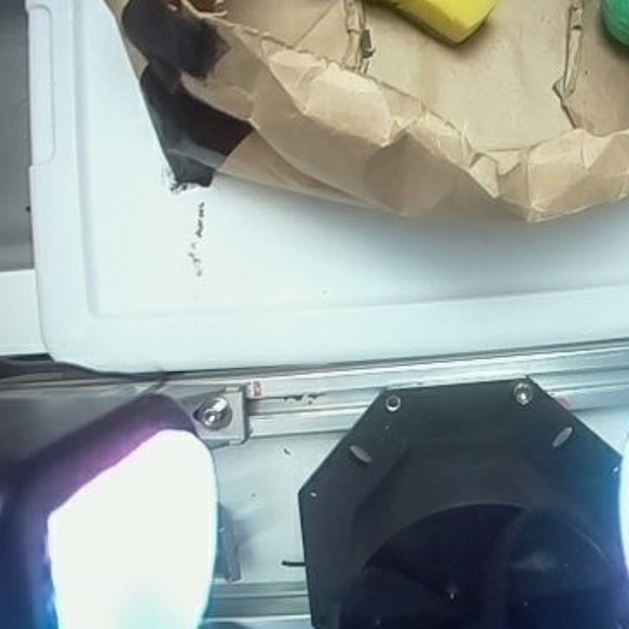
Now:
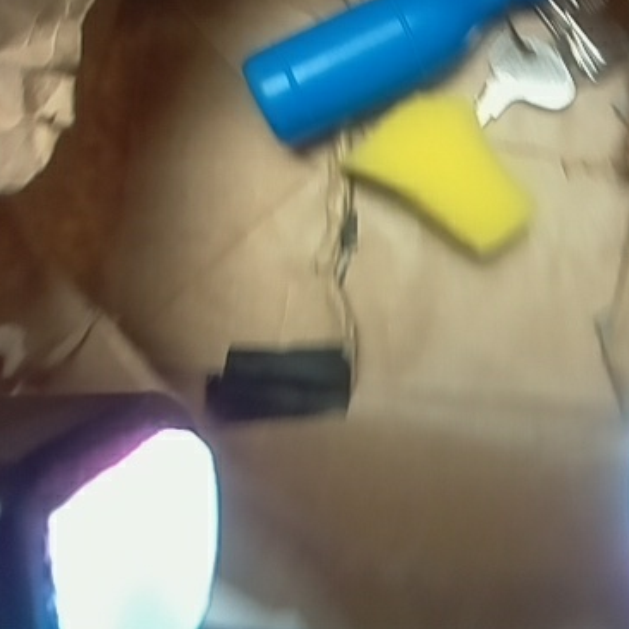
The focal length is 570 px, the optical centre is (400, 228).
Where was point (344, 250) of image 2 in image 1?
[364, 53]
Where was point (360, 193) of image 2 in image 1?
[369, 10]
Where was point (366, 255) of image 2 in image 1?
[380, 61]
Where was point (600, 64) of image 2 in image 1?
out of view
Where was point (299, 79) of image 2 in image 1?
out of view
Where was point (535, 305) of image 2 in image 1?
[509, 82]
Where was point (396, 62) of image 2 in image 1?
out of view
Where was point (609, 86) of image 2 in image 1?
out of view
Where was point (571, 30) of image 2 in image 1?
out of view
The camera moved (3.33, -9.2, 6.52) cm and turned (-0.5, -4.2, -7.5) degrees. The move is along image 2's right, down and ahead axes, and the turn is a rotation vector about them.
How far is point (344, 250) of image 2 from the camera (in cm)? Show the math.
In image 1: (364, 53)
Lens distortion: small
With the camera's turn undone = (364, 53) rotated by (0.5, 4.2, 7.5) degrees = (429, 47)
Parallax in y = 47 - 250 = -203 px
Pixels from centre = 47 - 228 = -181 px
Depth = (focal length · move down - pixels from centre · move ahead) / parallax = (570 · (-9.2) - (-181) · 6.52) / (-203) = (-5244 - (-1180.12)) / (-203) = -4063.88 / (-203) = 20.0 cm
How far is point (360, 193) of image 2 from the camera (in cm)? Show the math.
In image 1: (369, 10)
Lens distortion: small
With the camera's turn undone = (369, 10) rotated by (0.5, 4.2, 7.5) degrees = (440, 5)
Parallax in y = 5 - 193 = -188 px
Pixels from centre = 5 - 228 = -223 px
Depth = (focal length · move down - pixels from centre · move ahead) / parallax = (570 · (-9.2) - (-223) · 6.52) / (-188) = (-5244 - (-1453.96)) / (-188) = -3790.04 / (-188) = 20.2 cm
